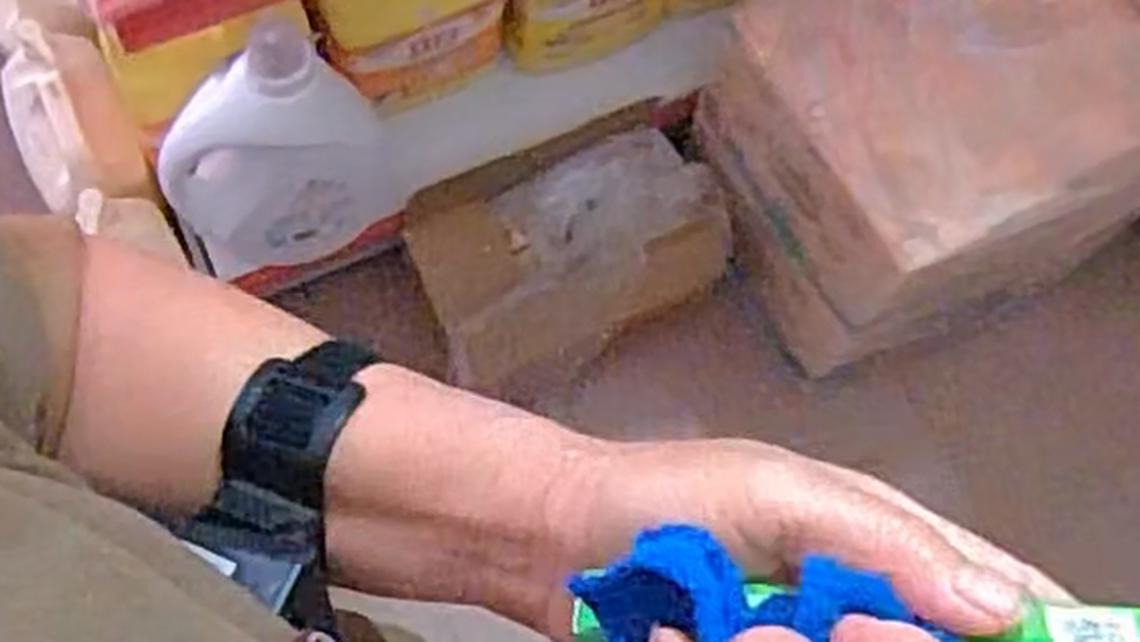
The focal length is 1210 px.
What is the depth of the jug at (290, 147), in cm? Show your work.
Edge pixels: (201, 84), (352, 246)
Actual size ≈ 21.2 cm
Size in pixels = √((352 - 201)² + (246 - 84)²) = 221 px
Distance = focal length · actual size / size in pixels = 1210 · 21.2 / 221 = 116.1 cm
